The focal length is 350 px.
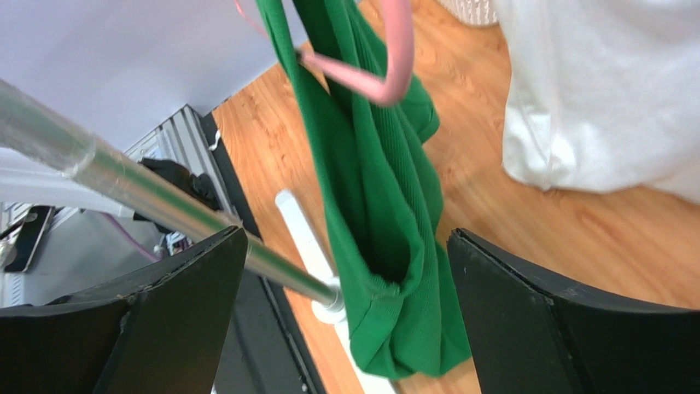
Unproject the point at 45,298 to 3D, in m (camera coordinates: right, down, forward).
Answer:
(-0.574, 0.196, 0.667)

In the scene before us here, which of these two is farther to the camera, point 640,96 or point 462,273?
point 640,96

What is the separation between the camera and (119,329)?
0.232 ft

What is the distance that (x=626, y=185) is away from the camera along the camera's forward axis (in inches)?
13.16

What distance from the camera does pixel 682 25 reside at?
0.24 m

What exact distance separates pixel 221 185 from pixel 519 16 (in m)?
0.51

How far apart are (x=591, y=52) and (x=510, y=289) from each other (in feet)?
1.01

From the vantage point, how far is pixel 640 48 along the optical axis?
27.4 centimetres

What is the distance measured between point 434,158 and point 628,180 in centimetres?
21.9

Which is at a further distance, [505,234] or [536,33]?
[505,234]

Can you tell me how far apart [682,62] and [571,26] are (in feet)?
0.27

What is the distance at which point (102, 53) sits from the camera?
621 mm

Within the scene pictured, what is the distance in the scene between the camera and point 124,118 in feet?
2.36

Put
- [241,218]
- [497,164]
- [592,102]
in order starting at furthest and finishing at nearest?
[241,218] > [497,164] > [592,102]

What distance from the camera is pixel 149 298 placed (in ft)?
0.27

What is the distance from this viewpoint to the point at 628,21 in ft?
0.87

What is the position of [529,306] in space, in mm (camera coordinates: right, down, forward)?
(43, 26, 82)

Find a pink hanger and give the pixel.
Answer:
[389,80]
